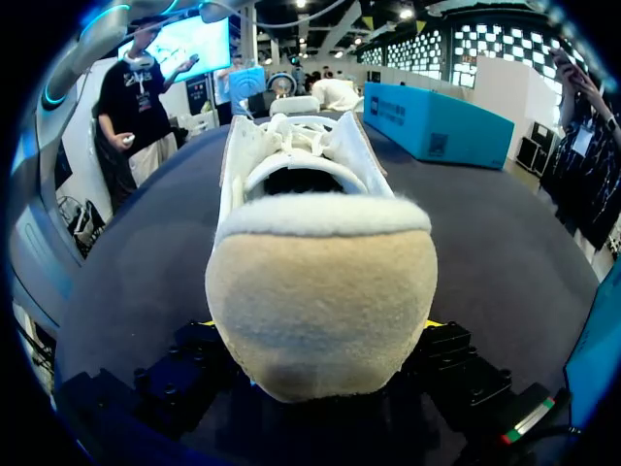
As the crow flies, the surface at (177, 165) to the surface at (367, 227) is 55.4 cm.
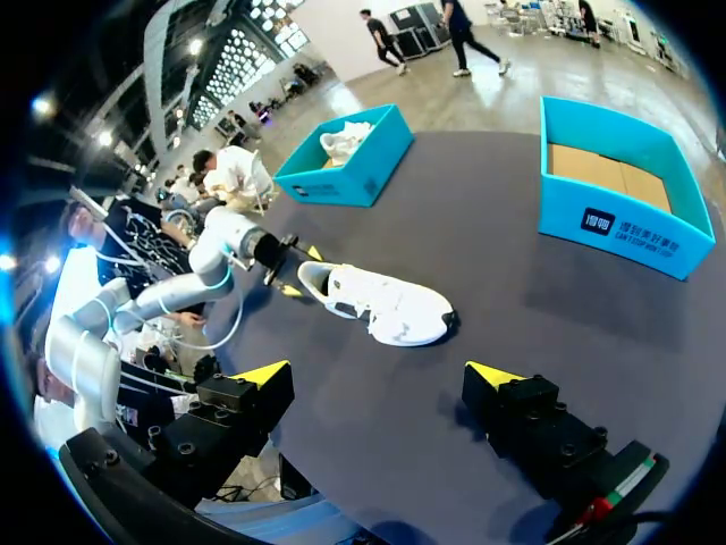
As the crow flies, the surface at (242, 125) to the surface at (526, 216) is 801.9 cm.
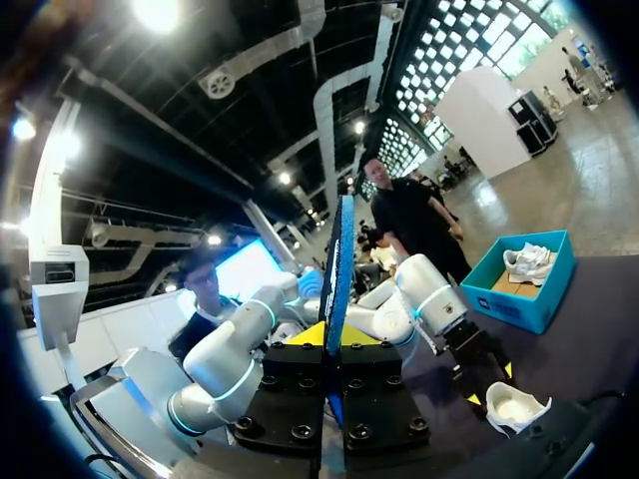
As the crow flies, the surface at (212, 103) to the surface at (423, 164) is 712.2 cm.
